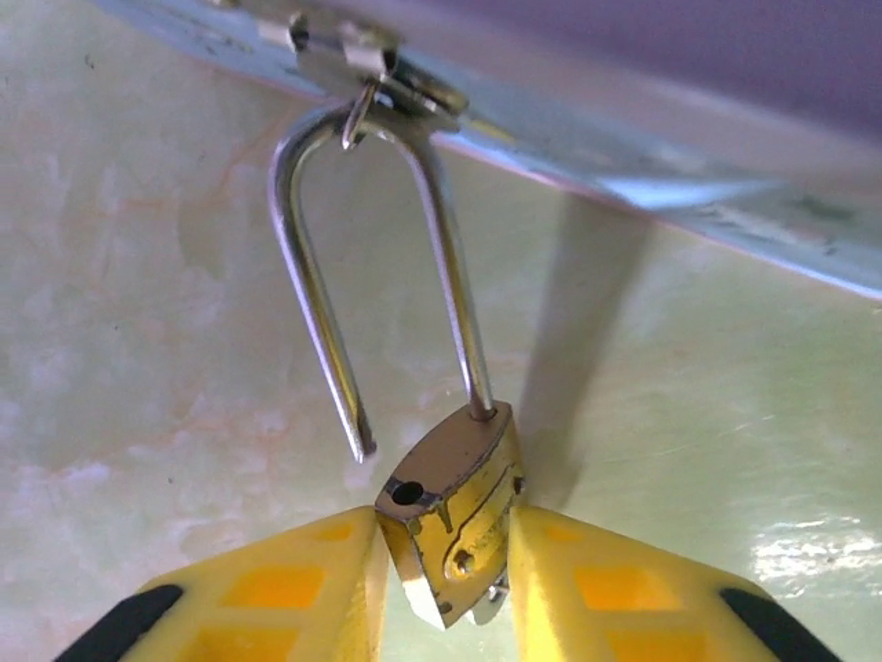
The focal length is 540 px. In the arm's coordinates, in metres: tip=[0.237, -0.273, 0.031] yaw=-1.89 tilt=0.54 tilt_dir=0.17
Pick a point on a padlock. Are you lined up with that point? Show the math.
Padlock: pixel (443, 506)
Where the gripper would land: (447, 500)
Gap right in the picture ≈ 0.004 m
Gap up in the picture ≈ 0.003 m
Picture right, in the arm's axes = (cos(yaw), sin(yaw)) = (cos(-1.89), sin(-1.89)) = (-0.314, -0.949)
Picture up, in the arm's axes = (-sin(yaw), cos(yaw)) = (0.949, -0.314)
Move = gap right · picture right + gap up · picture up = 0.004 · (-0.314, -0.949) + 0.003 · (0.949, -0.314) = (0.002, -0.005) m
Goal = tip + move = (0.237, -0.273) + (0.002, -0.005) = (0.239, -0.278) m
Distance to move = √(0.002² + (-0.005)²) = 0.005 m
Lined up (within 0.02 m)? 0.005 < 0.02, so yes
